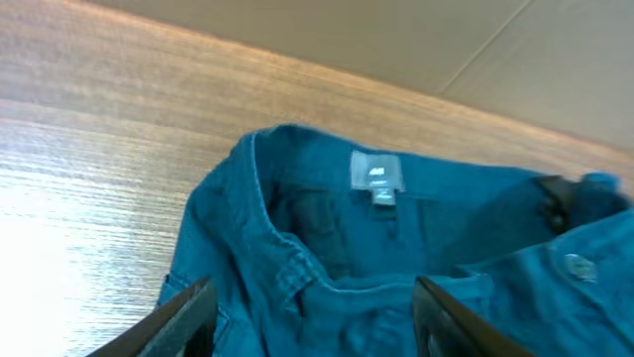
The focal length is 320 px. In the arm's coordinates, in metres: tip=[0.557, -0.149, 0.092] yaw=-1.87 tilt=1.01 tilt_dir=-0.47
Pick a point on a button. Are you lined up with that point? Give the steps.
Button: at (581, 268)
Going straight down, the gripper lands at: (282, 315)
Offset right in the image ≈ 0.172 m
Offset up in the image ≈ 0.031 m
Image right, in the arm's axes = (cos(yaw), sin(yaw)) = (cos(-1.87), sin(-1.87)) = (-0.295, -0.956)
Image up, in the arm's axes = (-sin(yaw), cos(yaw)) = (0.956, -0.295)
Move = offset right × image right + offset up × image up = 0.172 × (-0.295, -0.956) + 0.031 × (0.956, -0.295) = (-0.021, -0.174) m
Goal = tip + move = (0.557, -0.149) + (-0.021, -0.174) = (0.536, -0.323) m
Length of the move = √((-0.021)² + (-0.174)²) = 0.175 m
Lined up (within 0.02 m)? 0.175 ≥ 0.02, so no
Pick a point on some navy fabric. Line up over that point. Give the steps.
Navy fabric: at (338, 302)
Going straight down, the gripper lands at: (282, 315)
Offset right in the image ≈ 0.021 m
Offset up in the image ≈ 0.004 m
Image right, in the arm's axes = (cos(yaw), sin(yaw)) = (cos(-1.87), sin(-1.87)) = (-0.295, -0.956)
Image up, in the arm's axes = (-sin(yaw), cos(yaw)) = (0.956, -0.295)
Move = offset right × image right + offset up × image up = 0.021 × (-0.295, -0.956) + 0.004 × (0.956, -0.295) = (-0.002, -0.021) m
Goal = tip + move = (0.557, -0.149) + (-0.002, -0.021) = (0.555, -0.170) m
Length of the move = √((-0.002)² + (-0.021)²) = 0.021 m
Lined up before the move (within 0.02 m)? 0.021 ≥ 0.02, so no
